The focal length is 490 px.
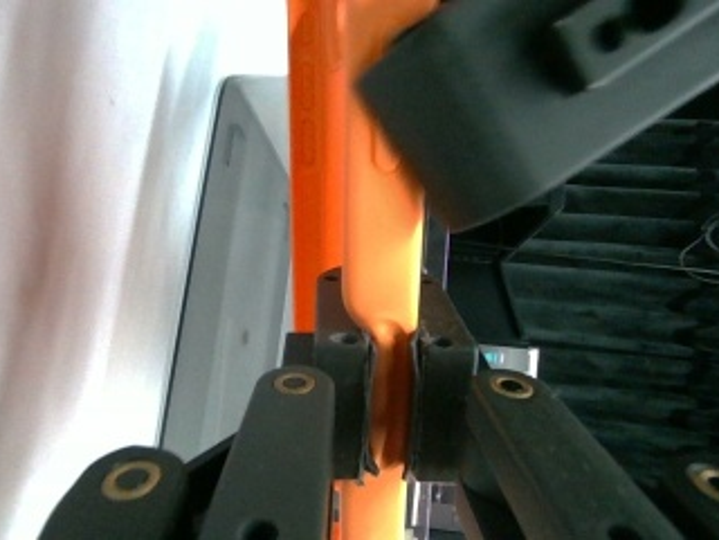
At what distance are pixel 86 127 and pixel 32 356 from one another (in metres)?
0.059

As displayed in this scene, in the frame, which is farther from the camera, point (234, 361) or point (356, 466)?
point (234, 361)

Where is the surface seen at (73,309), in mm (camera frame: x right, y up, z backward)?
(-74, -10, -121)

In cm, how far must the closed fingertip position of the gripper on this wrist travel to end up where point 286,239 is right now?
23.2

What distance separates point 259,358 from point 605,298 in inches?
77.52

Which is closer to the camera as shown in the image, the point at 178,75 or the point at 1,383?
the point at 1,383

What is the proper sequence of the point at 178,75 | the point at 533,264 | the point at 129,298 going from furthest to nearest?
the point at 533,264 > the point at 178,75 > the point at 129,298

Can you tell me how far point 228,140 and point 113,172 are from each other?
88 millimetres

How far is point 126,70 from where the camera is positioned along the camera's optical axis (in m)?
0.138

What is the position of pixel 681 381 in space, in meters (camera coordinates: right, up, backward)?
(1.217, -0.422, -1.929)

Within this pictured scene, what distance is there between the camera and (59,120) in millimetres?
112

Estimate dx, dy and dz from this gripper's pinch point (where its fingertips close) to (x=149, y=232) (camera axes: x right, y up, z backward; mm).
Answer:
(-70, 19, -44)

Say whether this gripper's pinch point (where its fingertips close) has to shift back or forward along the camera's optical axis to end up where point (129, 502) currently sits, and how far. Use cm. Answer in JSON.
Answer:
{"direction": "back", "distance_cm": 6.4}

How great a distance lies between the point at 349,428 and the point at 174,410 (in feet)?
0.420

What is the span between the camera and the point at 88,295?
0.420 ft

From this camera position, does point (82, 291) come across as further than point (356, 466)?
Yes

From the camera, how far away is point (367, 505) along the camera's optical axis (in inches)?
3.38

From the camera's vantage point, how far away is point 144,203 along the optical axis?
153 mm

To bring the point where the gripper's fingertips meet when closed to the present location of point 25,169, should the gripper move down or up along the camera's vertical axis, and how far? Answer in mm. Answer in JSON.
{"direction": "up", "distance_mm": 29}

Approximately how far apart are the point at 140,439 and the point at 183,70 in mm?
130

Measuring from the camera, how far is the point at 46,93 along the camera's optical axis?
107 millimetres

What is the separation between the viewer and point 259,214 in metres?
0.273

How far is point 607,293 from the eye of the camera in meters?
1.979

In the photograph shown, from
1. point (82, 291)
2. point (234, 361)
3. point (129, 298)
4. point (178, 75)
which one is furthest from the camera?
point (234, 361)

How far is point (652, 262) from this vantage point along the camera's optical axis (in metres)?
1.985

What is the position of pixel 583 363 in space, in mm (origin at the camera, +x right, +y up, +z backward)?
(862, -362, -1952)

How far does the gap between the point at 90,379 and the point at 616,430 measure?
215.2cm
